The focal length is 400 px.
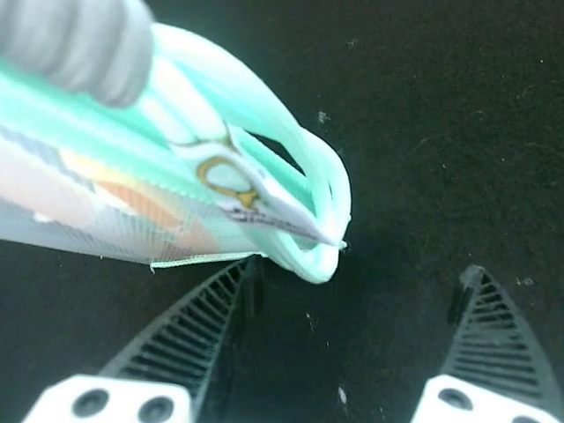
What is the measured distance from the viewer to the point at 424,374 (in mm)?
170

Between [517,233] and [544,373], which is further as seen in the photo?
[517,233]

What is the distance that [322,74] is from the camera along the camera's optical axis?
0.250 m

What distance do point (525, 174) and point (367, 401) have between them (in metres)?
0.128

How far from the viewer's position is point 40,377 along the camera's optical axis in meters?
0.233

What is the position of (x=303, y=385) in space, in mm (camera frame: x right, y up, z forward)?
(5, -81, 186)

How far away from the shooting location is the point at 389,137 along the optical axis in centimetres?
21.9

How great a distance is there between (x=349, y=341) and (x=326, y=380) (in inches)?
0.80

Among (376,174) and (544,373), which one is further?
(376,174)

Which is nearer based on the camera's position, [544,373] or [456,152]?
[544,373]

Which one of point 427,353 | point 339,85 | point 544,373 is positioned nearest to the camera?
point 544,373

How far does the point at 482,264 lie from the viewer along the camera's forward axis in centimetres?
18.0

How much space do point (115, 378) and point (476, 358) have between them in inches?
2.99

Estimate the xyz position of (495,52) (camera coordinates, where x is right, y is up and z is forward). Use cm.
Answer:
(10.9, 8.5, 21.4)

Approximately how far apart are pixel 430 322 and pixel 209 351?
0.118m

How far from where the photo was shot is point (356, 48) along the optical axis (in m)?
0.250

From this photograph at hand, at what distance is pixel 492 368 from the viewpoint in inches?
3.28

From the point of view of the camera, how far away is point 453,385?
0.245 feet

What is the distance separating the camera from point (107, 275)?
0.242m

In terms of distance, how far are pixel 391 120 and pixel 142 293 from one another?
172 mm

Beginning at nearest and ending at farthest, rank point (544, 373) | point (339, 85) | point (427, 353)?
point (544, 373) → point (427, 353) → point (339, 85)

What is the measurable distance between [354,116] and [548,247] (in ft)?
0.387

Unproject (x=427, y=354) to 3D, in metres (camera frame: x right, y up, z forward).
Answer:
(0.059, -0.062, 0.173)
